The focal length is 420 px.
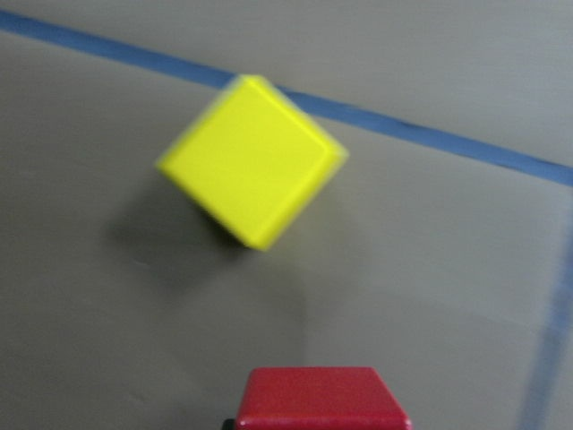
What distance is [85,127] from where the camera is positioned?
201mm

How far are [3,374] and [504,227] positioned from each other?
253 mm

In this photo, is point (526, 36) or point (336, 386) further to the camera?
point (526, 36)

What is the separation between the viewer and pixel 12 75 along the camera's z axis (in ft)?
0.66

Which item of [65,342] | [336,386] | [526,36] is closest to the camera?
[336,386]

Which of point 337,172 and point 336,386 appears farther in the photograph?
point 337,172

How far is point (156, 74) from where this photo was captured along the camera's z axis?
20.4 centimetres

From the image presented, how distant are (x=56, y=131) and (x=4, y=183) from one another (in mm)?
35

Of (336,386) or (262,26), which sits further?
(262,26)

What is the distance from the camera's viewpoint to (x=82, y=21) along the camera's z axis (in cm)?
20.3

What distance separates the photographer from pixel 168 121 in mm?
204

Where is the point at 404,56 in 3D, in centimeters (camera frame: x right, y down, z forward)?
(6.0, -8.2, 21.2)

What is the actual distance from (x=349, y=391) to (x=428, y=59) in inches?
6.52

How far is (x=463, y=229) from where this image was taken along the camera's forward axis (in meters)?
0.21

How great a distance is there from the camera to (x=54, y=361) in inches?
7.66

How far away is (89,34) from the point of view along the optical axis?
20.3cm

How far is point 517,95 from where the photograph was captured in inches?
8.47

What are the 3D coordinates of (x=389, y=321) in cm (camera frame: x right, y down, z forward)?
(5.1, 5.1, 20.6)

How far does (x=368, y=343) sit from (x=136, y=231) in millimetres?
125

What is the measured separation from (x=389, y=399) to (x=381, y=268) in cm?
8.1

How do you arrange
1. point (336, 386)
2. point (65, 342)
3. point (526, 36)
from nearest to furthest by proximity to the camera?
point (336, 386) < point (65, 342) < point (526, 36)

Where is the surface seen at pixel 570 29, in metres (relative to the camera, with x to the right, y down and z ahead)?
(0.150, -0.100, 0.219)

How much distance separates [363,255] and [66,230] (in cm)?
14.3
